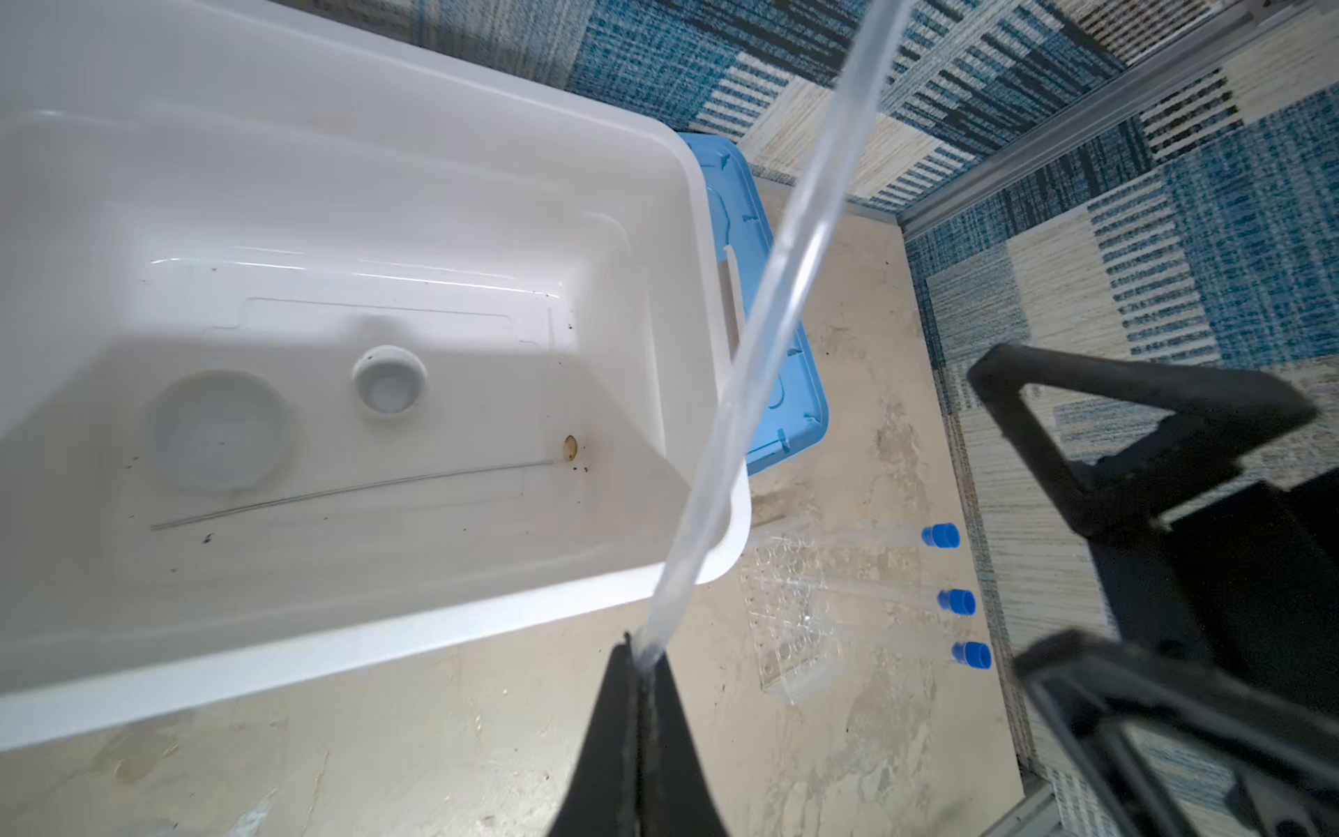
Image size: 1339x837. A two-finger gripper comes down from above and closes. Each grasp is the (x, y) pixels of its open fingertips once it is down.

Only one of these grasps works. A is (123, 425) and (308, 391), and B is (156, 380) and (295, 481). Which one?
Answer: B

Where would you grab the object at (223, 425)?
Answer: [[165, 381], [292, 476]]

